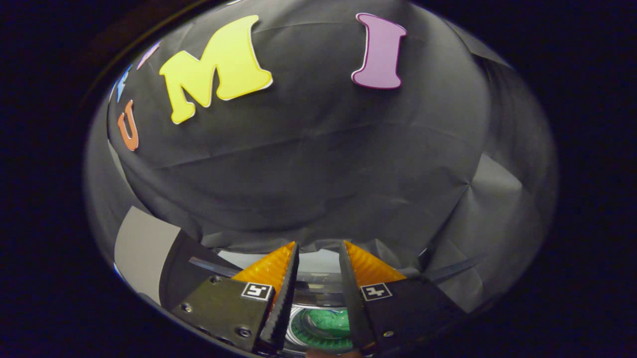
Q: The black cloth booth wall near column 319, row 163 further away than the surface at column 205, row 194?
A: No
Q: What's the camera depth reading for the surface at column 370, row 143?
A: About 43.0 centimeters
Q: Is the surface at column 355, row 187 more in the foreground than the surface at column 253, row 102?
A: No
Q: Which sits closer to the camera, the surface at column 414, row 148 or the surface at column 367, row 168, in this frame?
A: The surface at column 414, row 148
